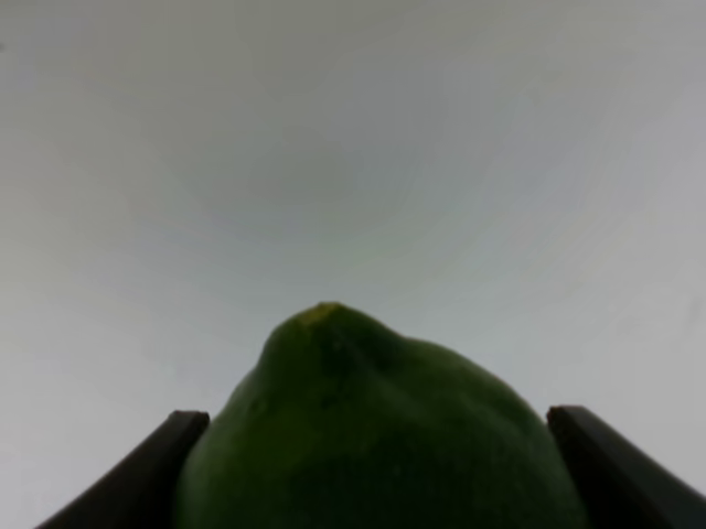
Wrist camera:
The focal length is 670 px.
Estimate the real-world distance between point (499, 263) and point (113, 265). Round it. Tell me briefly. The distance is about 0.10 meters.
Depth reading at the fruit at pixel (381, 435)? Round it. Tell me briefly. Close to 0.08 meters.
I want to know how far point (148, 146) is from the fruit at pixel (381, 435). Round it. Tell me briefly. approx 0.12 meters
